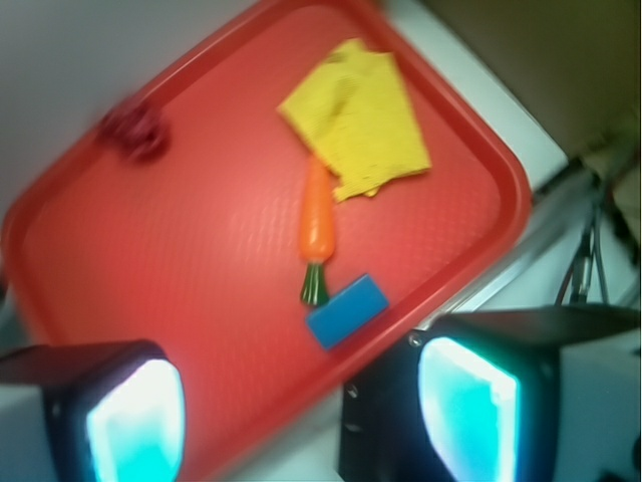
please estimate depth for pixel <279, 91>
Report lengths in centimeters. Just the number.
28.8
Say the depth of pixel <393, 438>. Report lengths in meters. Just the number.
0.227
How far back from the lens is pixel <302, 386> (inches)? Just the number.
9.8
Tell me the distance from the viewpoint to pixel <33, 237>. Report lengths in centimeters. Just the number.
29.3
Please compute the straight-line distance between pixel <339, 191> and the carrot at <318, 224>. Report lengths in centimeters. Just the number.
3.6
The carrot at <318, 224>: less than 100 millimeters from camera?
no
